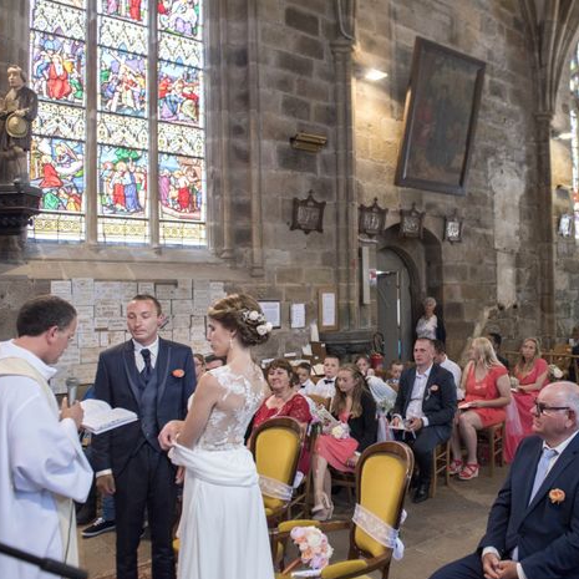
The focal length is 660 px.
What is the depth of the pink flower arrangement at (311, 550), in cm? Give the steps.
Endpoints: (302, 526), (322, 569)
Real span ≈ 19.8 cm
Span in pixels = √((322 − 302)² + (569 − 526)²) = 47 px
Distance from the camera = focal length × real span / span in pixels = 660 × 19.8 / 47 = 278.0 cm
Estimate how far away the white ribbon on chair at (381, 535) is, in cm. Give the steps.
Endpoints: (354, 508), (404, 551)
Real span ≈ 30.5 cm
Span in pixels = √((404 − 354)² + (551 − 508)²) = 66 px
Distance from the camera = focal length × real span / span in pixels = 660 × 30.5 / 66 = 305.0 cm
